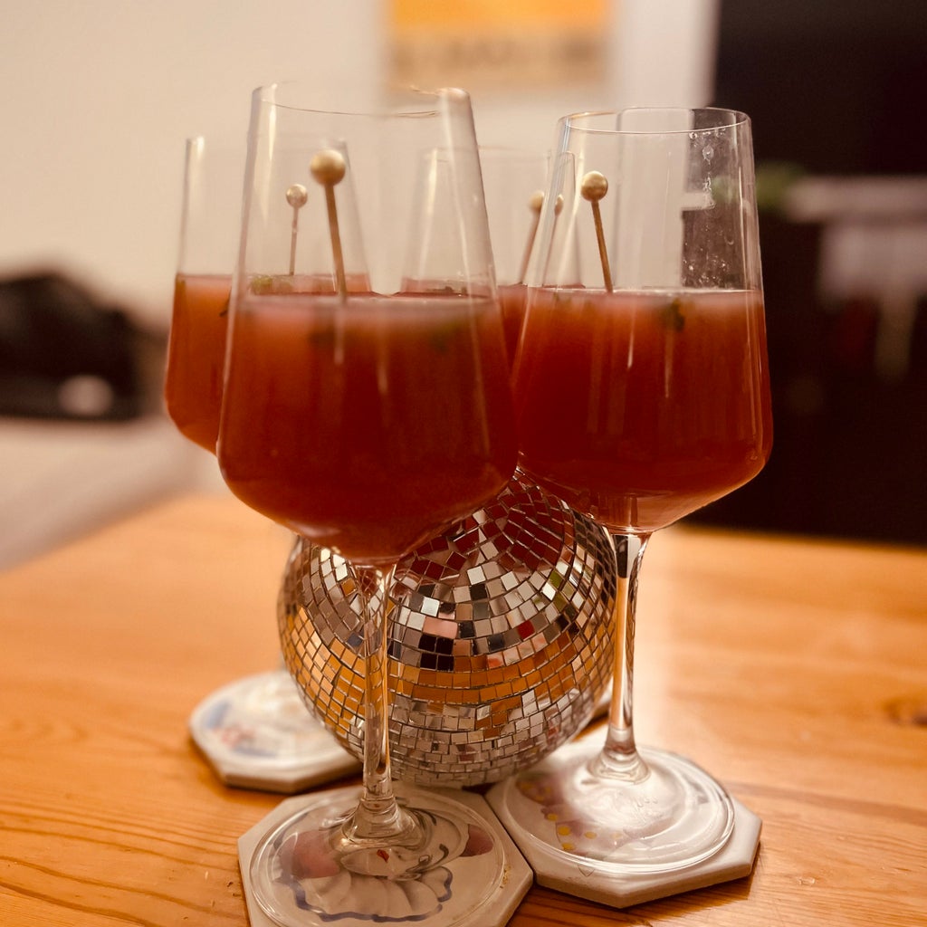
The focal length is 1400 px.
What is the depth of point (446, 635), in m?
0.448
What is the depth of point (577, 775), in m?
0.482
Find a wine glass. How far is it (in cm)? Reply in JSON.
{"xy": [641, 431], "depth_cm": 43.2}
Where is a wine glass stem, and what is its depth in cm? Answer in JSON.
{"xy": [376, 718], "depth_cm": 42.7}
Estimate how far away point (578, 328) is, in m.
0.437
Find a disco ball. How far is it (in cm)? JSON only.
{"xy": [464, 639], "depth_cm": 44.7}
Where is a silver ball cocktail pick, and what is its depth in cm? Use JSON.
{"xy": [329, 178], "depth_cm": 38.8}
